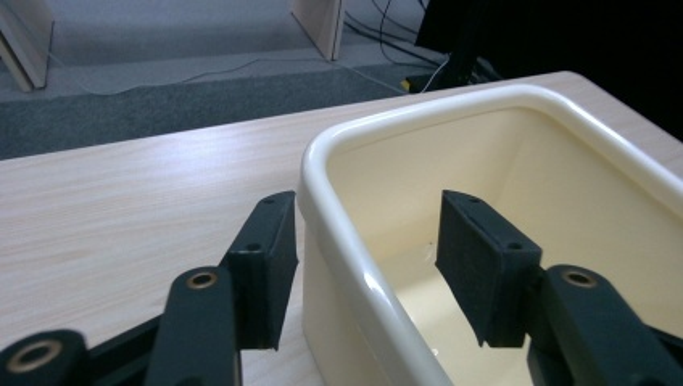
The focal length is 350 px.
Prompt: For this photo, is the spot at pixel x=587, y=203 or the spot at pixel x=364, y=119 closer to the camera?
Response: The spot at pixel x=364, y=119

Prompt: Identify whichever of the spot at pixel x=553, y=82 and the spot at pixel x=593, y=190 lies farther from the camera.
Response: The spot at pixel x=553, y=82

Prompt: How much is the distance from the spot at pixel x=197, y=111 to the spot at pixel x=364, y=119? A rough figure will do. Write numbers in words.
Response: Fifty-one inches

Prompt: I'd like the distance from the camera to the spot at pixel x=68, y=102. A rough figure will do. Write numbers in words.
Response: Forty-nine inches

